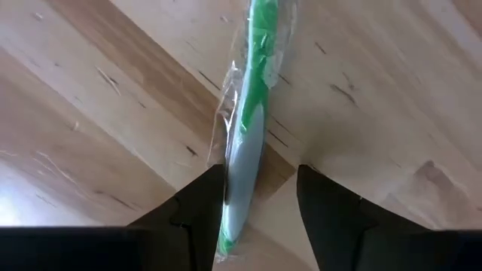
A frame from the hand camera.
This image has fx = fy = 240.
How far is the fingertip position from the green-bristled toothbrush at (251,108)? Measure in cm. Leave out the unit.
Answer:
3.4
